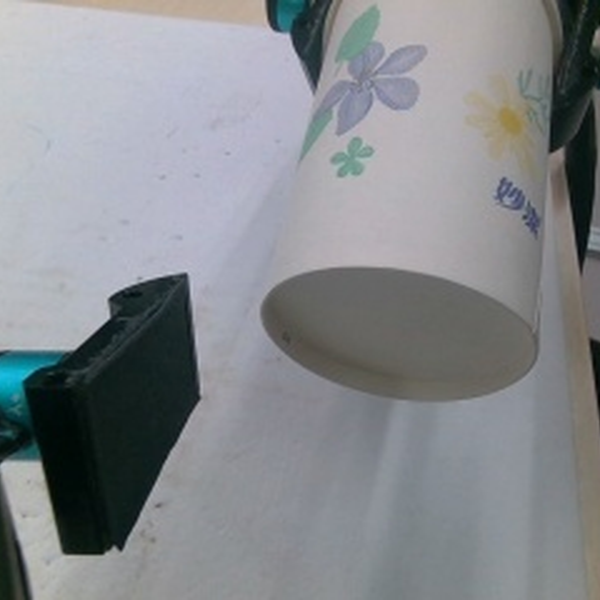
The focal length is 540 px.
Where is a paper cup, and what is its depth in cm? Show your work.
Location: (401, 301)
Edges: (295, 188), (542, 204)
Size in the image = sqrt((542 - 295)^2 + (204 - 188)^2) = 248 px
True size ≈ 4.7 cm
Depth = focal length * true size / size in the image = 540 * 4.7 / 248 = 10.2 cm
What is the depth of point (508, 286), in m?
0.090
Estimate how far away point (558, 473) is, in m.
0.199
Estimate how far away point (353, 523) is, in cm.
18.4
